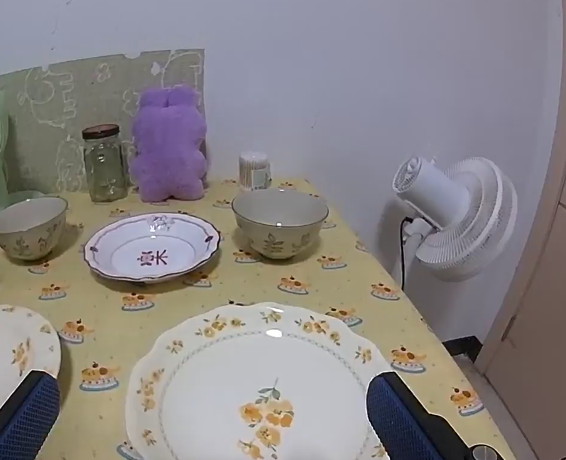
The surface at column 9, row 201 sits 23 inches from the camera.
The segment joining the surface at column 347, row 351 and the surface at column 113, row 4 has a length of 28 inches.
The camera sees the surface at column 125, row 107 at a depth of 26 inches.
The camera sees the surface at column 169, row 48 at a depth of 25 inches.
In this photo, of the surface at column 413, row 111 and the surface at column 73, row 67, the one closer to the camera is the surface at column 73, row 67.
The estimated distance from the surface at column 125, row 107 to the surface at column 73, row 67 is 6 inches.
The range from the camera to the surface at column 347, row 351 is 12 inches.
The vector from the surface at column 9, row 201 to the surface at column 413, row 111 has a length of 36 inches.
